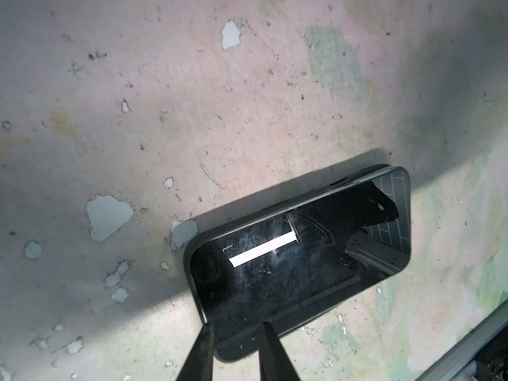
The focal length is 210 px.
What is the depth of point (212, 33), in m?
0.101
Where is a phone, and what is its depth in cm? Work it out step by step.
Pixel: (278, 265)
Opposite edges: (286, 200), (329, 309)
Size in the image = √((329 − 286)² + (309 − 200)²) = 117 px
True size ≈ 7.1 cm
Depth = focal length × true size ÷ size in the image = 210 × 7.1 ÷ 117 = 12.7 cm
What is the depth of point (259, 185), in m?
0.121
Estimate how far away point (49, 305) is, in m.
0.096
